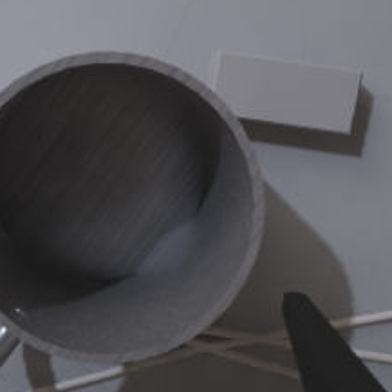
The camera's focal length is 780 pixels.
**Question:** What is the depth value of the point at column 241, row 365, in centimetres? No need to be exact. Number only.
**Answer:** 33

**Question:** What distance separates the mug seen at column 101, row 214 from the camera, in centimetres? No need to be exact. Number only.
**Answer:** 30

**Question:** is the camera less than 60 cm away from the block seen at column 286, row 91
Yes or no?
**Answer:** yes

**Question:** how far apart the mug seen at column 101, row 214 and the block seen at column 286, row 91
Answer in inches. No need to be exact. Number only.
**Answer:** 3

